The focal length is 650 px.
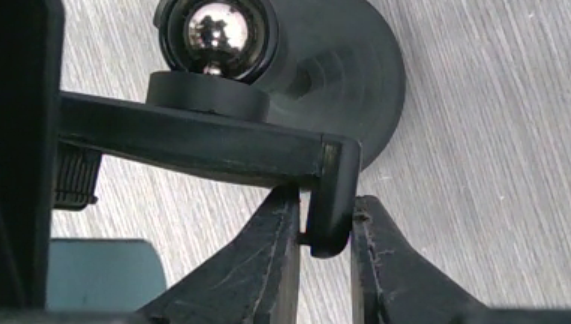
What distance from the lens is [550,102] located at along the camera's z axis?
0.331 m

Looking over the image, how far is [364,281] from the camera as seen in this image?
0.304ft

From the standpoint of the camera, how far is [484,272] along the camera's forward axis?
34.1cm

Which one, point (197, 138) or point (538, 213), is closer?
point (197, 138)

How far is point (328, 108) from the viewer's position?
1.094ft

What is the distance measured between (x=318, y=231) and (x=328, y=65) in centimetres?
21.9

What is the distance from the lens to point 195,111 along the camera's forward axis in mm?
136

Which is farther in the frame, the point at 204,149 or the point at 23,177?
the point at 204,149

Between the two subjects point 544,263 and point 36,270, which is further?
point 544,263

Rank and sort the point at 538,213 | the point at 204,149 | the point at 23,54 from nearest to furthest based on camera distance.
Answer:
the point at 23,54
the point at 204,149
the point at 538,213

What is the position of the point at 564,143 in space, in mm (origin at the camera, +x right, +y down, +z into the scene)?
(147, -10, 331)

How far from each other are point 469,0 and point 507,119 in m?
0.066

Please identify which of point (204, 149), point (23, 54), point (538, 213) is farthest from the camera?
point (538, 213)

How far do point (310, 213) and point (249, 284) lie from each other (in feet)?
0.131

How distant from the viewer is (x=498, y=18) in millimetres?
332

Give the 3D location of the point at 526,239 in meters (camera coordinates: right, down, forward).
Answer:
(0.128, 0.041, 0.337)

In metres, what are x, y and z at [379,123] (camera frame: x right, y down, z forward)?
(0.049, -0.020, 0.331)

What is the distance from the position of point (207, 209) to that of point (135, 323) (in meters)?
0.320

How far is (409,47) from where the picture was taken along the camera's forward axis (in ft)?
1.110

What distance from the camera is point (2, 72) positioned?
9.7cm

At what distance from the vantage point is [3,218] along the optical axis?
0.101 m

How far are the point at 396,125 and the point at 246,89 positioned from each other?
0.675ft
